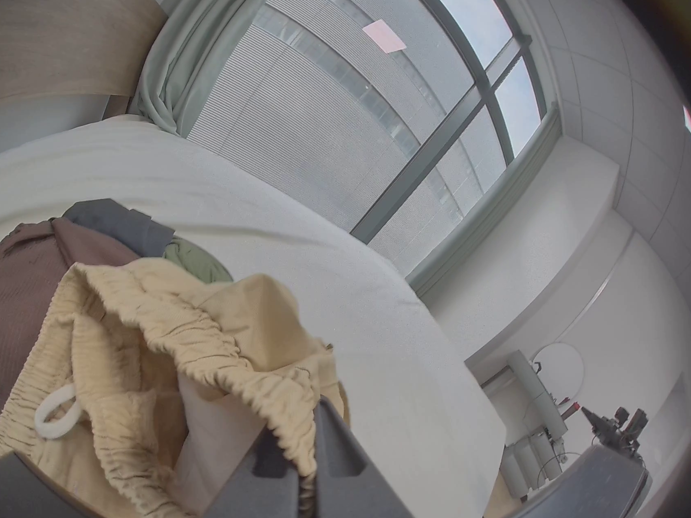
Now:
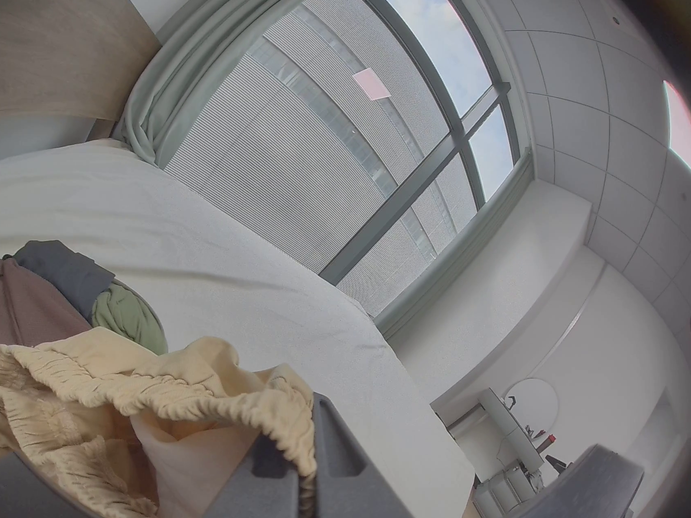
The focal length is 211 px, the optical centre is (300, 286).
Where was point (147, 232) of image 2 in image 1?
[190, 194]
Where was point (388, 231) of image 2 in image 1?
[416, 188]
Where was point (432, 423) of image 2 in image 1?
[467, 381]
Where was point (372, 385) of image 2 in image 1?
[414, 337]
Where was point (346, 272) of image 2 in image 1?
[373, 234]
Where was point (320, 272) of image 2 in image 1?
[350, 231]
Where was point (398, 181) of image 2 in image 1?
[420, 138]
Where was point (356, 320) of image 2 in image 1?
[390, 278]
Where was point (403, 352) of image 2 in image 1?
[435, 312]
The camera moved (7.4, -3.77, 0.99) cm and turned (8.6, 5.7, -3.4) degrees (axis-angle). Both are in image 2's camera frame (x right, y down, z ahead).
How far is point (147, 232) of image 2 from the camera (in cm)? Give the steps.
In image 1: (190, 194)
Lens distortion: too large to triangulate
Depth by eye ≈ 43.1 cm
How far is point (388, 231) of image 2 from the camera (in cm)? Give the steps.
In image 1: (416, 188)
Lens distortion: too large to triangulate
Depth by eye ≈ 144.8 cm
